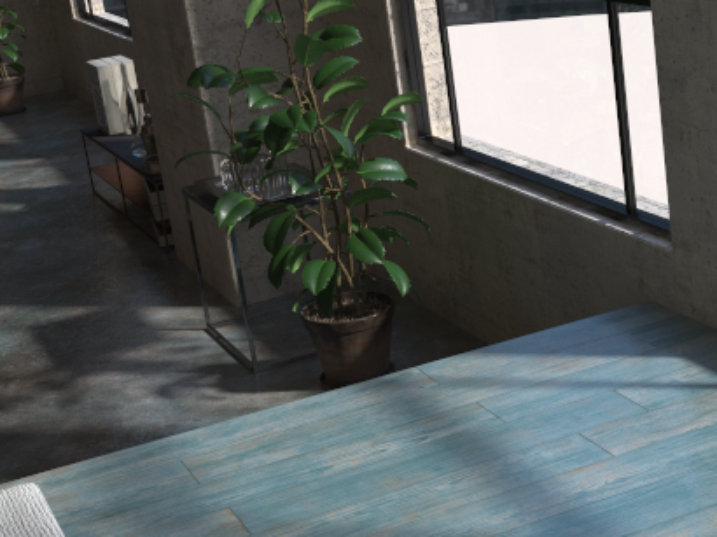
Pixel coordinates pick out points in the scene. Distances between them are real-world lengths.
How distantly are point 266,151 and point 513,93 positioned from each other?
1053 millimetres

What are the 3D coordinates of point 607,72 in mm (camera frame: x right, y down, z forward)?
(693, -544, 4277)

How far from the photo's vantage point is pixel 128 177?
8.10 metres

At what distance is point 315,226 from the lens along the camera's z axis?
622 cm

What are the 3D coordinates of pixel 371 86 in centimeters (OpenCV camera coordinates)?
(5, -68, 582)

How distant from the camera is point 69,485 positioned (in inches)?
141

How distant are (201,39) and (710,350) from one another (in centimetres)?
276

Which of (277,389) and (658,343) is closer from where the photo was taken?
(658,343)

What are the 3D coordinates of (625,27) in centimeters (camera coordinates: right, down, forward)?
(72, -65, 413)

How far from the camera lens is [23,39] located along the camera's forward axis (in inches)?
468

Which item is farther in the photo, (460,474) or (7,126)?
(7,126)

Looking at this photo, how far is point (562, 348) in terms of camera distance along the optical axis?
13.0 ft

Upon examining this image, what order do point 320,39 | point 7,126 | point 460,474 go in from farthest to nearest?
point 7,126
point 320,39
point 460,474

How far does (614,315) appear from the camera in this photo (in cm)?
413

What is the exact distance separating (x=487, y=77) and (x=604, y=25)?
0.83 meters

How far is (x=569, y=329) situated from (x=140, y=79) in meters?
5.88

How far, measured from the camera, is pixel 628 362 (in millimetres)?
3792

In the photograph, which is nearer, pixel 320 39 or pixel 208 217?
pixel 320 39

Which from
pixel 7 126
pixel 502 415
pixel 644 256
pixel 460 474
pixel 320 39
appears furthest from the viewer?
pixel 7 126

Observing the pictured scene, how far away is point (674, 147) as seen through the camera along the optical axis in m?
3.90

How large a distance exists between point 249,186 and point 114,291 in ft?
4.84

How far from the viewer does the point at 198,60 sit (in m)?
5.89

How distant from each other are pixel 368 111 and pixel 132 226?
2114mm
